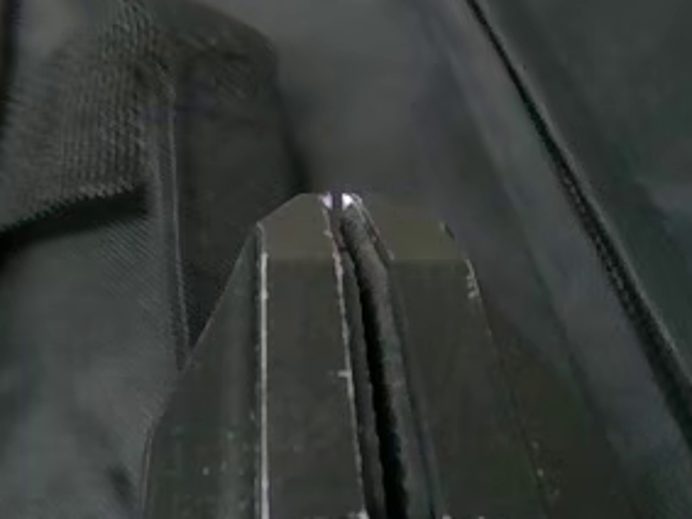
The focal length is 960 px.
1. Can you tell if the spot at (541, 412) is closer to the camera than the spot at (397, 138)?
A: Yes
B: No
A
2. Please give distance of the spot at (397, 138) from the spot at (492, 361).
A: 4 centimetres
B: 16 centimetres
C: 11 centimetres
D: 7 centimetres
C
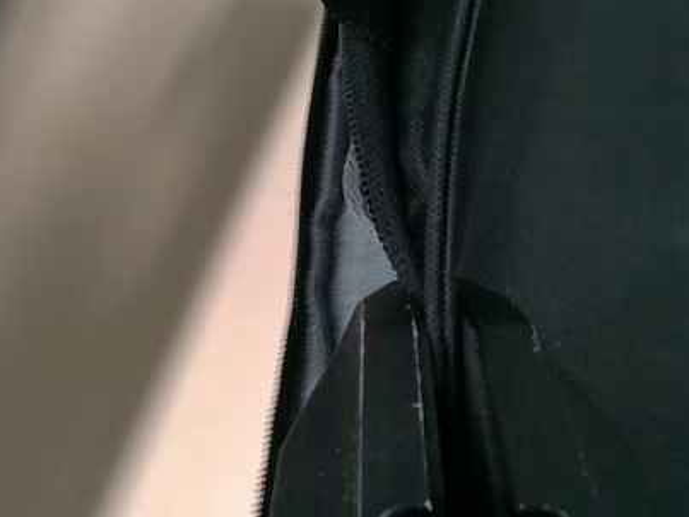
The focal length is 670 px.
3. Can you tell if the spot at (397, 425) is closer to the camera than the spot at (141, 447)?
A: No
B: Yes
B
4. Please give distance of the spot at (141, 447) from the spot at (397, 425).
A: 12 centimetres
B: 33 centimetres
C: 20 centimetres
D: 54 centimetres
A
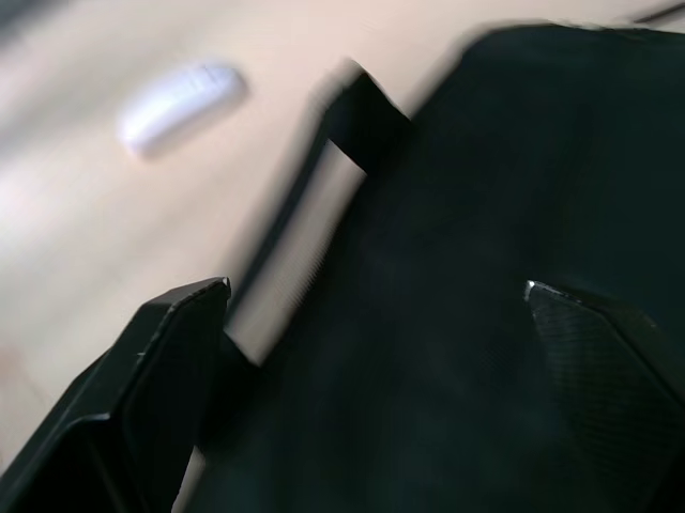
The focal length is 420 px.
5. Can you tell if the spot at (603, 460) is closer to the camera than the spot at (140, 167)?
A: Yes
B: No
A
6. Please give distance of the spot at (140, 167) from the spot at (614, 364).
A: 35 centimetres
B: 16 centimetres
A
